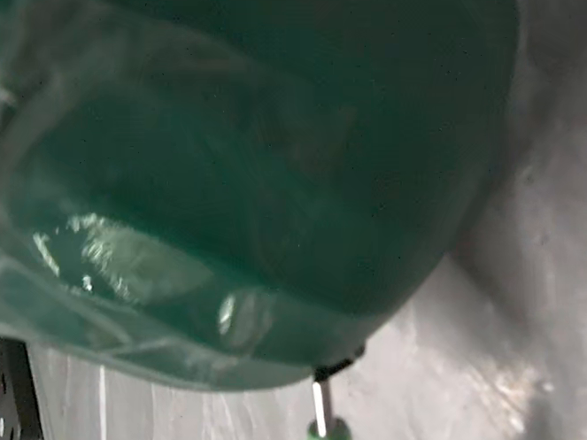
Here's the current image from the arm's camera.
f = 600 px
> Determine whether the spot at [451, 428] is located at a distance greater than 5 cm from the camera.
Yes.
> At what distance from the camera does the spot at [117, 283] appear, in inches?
About 2.4 in.
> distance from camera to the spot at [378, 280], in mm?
About 70 mm.
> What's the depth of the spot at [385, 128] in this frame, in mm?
About 64 mm.
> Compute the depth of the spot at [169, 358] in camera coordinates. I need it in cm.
About 7.0 cm.
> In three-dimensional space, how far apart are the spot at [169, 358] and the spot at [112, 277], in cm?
About 1.4 cm.
